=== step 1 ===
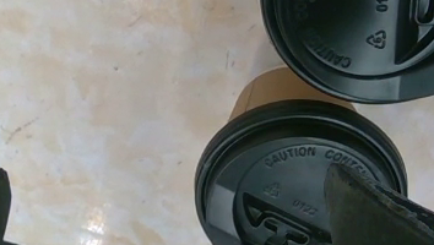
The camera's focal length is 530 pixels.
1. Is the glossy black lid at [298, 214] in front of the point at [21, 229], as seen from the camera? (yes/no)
Yes.
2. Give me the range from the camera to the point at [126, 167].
~340 millimeters.
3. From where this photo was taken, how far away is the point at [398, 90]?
~196 millimeters.
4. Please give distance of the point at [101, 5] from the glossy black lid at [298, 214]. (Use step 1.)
~159 millimeters.
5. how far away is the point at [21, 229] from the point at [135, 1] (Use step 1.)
~190 millimeters.
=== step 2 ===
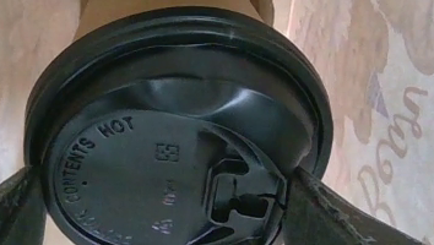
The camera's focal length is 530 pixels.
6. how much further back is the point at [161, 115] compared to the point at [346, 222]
~21 millimeters.
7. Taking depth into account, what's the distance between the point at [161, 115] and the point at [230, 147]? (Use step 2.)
~19 millimeters.
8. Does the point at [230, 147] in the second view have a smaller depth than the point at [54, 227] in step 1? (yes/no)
Yes.
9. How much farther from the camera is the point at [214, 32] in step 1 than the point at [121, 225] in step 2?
154 millimeters.
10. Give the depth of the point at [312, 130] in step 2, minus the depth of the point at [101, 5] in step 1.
-149 millimeters.
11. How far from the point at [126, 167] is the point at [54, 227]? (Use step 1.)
~77 millimeters.
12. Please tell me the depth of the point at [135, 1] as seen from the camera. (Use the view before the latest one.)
~291 millimeters.
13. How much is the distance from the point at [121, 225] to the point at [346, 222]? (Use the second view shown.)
~64 millimeters.
